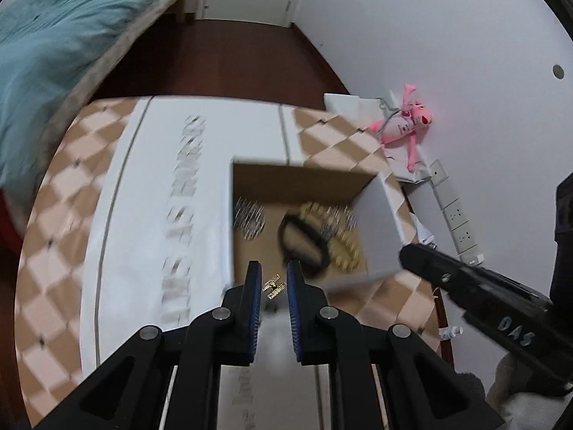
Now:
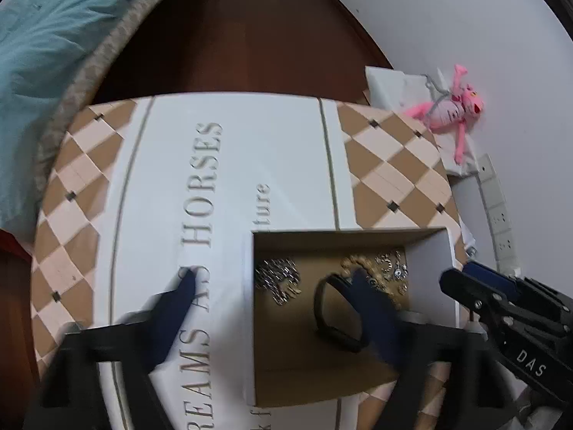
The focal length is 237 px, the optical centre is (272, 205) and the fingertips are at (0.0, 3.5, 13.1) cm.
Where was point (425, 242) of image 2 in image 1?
[364, 191]
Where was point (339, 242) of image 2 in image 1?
[296, 189]
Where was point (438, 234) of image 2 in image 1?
[373, 180]
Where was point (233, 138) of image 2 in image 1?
[215, 126]
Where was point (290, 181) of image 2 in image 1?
[256, 155]
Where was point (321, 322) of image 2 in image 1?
[285, 248]
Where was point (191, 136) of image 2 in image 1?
[181, 125]
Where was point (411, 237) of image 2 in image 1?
[355, 191]
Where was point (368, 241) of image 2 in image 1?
[319, 191]
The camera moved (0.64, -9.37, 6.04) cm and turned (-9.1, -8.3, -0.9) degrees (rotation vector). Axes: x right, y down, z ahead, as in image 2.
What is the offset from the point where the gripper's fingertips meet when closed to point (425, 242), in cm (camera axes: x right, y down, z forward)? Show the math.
In image 1: (364, 191)
Lens distortion: too large to triangulate
Estimated depth ≈ 19.7 cm
Right of the camera ≈ 15.1 cm
Down from the camera ≈ 3.7 cm
From the fingertips = (right, down, depth) − fingertips = (15.1, 3.7, 19.7) − (0.0, 3.5, 13.1) = (15.1, 0.2, 6.6) cm
Between the fingers? no
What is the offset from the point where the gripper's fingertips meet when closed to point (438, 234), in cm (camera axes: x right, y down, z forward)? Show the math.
In image 1: (373, 180)
Lens distortion: too large to triangulate
Estimated depth ≈ 17.9 cm
Right of the camera ≈ 15.4 cm
Down from the camera ≈ 2.6 cm
From the fingertips = (right, down, depth) − fingertips = (15.4, 2.6, 17.9) − (0.0, 3.5, 13.1) = (15.4, -0.9, 4.8) cm
Between the fingers? no
